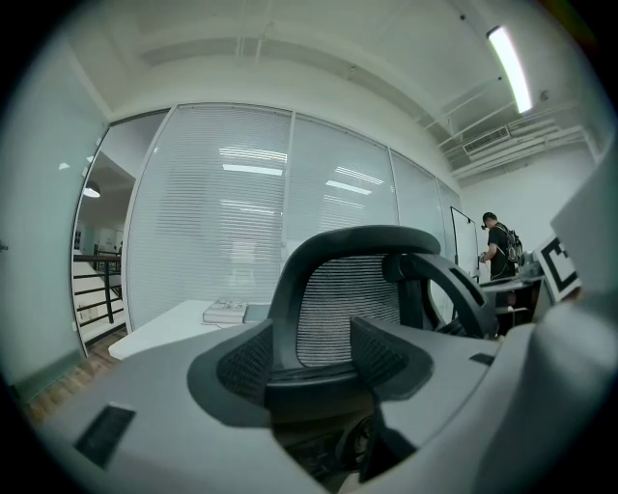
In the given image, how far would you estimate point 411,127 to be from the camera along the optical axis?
162.5 cm

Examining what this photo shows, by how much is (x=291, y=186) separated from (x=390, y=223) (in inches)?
36.70

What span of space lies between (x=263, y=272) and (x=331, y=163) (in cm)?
98.3

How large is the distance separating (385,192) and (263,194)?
1.096 m

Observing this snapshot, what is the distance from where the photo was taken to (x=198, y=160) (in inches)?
30.17

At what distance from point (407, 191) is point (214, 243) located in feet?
6.034

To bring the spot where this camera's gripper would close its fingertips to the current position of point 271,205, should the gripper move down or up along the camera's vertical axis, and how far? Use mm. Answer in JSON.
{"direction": "up", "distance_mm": 327}

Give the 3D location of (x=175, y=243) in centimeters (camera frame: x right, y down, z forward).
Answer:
(-81.3, -2.0, 70.0)

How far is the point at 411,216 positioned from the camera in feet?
4.397

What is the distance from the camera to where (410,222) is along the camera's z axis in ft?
4.350

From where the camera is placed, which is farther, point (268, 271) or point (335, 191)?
point (335, 191)

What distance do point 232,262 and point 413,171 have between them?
2135 mm

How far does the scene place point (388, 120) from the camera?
1.436 meters

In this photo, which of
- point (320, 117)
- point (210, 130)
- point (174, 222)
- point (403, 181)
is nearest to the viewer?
point (174, 222)

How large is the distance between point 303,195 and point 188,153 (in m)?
0.892

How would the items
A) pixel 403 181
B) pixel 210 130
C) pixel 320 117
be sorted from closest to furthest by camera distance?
pixel 210 130, pixel 320 117, pixel 403 181

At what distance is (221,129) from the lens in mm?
822

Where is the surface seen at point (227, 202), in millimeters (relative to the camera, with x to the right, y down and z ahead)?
(-514, -282, 824)

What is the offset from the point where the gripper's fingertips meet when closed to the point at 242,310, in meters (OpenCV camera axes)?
(-0.314, 0.239, 0.497)

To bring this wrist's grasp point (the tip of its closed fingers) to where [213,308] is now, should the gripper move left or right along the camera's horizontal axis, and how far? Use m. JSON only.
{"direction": "left", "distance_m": 0.436}

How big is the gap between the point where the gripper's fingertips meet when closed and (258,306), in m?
0.745

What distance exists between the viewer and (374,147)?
1.268 meters

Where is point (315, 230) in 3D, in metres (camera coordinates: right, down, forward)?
(0.040, -0.116, 0.995)

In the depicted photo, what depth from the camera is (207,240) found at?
30.35 inches

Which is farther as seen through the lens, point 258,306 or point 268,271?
point 268,271

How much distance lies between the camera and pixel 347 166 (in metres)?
1.128

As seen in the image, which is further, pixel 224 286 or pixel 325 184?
pixel 325 184
